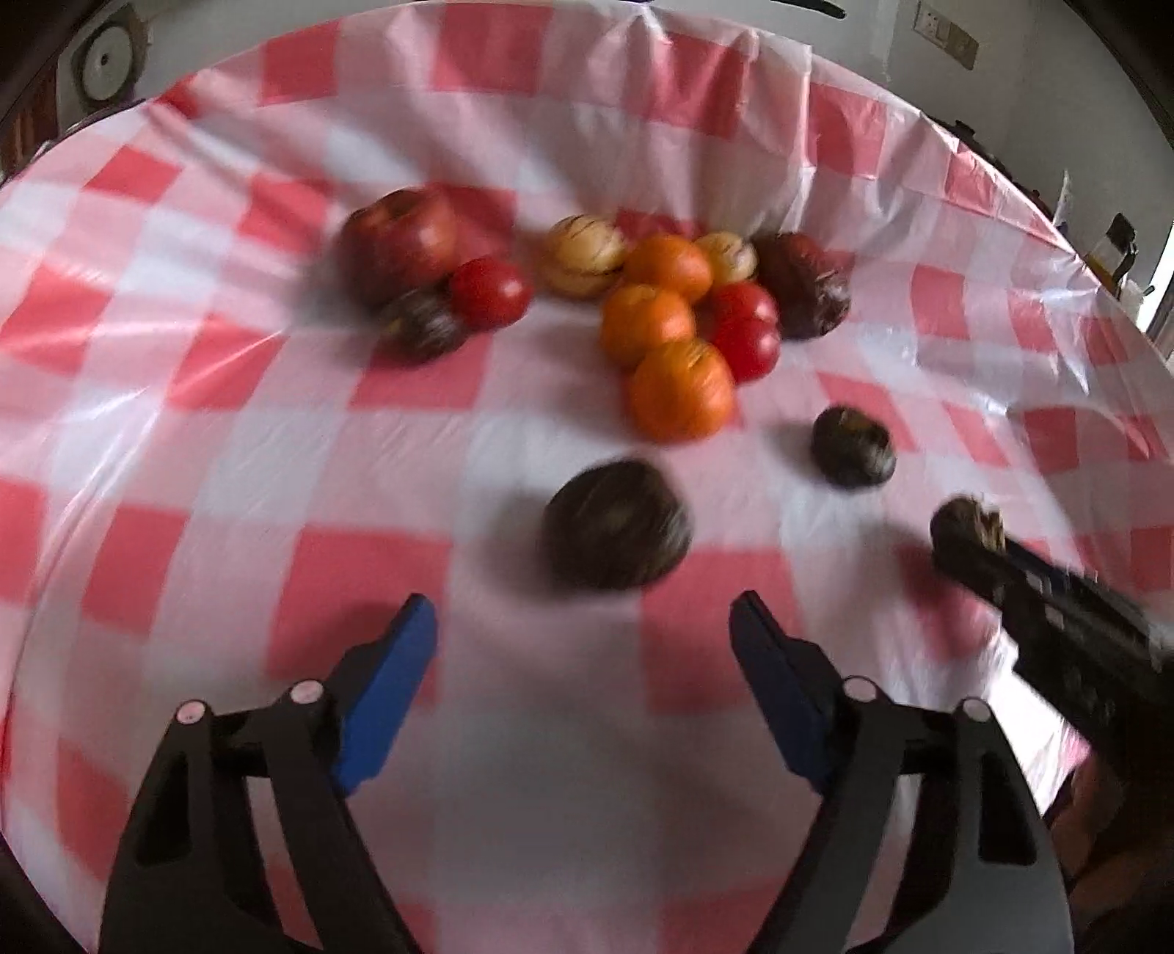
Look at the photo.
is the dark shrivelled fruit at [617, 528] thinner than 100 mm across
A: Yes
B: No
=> A
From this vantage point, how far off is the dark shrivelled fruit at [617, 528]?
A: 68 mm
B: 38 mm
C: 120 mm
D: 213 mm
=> C
